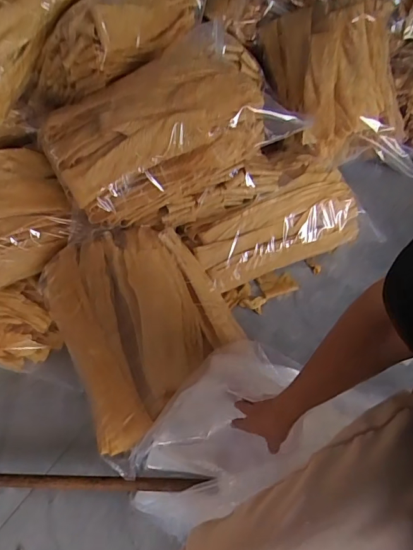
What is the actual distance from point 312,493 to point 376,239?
31.71 inches

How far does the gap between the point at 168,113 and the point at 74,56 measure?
0.22m

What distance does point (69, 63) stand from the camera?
82.4cm

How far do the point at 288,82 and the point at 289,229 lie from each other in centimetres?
39.2

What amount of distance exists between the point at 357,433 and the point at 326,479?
89 mm

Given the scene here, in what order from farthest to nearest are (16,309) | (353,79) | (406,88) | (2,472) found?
(406,88) → (353,79) → (16,309) → (2,472)

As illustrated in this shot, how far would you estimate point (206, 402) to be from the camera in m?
0.70

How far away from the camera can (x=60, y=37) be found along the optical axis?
832 millimetres

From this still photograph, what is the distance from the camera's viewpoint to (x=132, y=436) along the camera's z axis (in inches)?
26.72

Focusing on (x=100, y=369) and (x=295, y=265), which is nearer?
(x=100, y=369)

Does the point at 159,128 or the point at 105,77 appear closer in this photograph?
the point at 159,128

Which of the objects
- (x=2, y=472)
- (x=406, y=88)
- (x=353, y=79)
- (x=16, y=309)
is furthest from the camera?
(x=406, y=88)

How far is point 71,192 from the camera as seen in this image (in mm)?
783

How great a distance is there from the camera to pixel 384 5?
104.9cm

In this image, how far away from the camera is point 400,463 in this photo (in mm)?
386

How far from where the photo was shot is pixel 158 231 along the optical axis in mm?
924

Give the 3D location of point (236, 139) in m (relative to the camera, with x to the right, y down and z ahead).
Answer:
(0.058, -0.261, 0.827)

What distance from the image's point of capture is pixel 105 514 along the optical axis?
2.326 feet

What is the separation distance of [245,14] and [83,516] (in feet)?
4.04

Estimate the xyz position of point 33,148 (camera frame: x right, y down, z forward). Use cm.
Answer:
(-38.4, -28.1, 93.7)

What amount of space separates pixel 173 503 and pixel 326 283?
0.58m

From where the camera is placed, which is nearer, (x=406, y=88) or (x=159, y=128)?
(x=159, y=128)

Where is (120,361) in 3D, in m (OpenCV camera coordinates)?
(-0.147, 0.148, 0.712)
